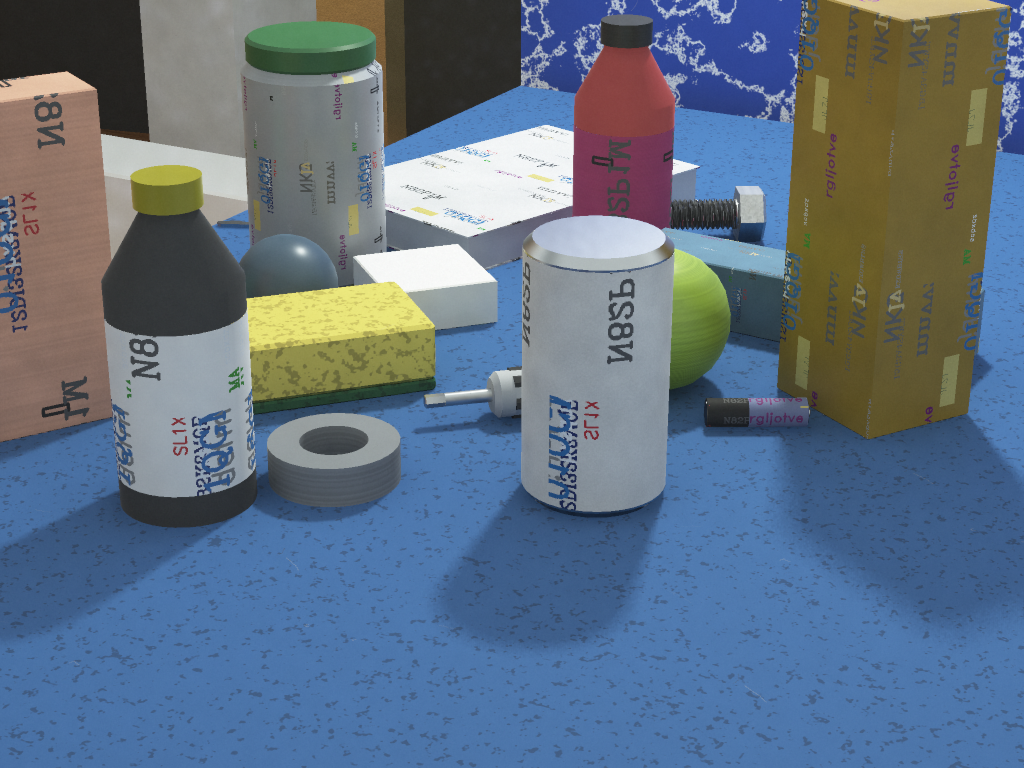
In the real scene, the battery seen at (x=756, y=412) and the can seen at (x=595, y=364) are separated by 14.4 cm, point to point.
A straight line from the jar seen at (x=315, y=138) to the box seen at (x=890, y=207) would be 34.6 cm long.
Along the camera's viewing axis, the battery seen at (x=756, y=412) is 91.7 cm out.
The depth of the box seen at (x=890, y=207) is 86.5 cm.
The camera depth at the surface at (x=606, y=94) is 107.4 cm.
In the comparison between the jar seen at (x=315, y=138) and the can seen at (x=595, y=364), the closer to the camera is the can.
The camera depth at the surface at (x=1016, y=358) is 100.8 cm.
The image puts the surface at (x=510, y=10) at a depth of 413.6 cm.
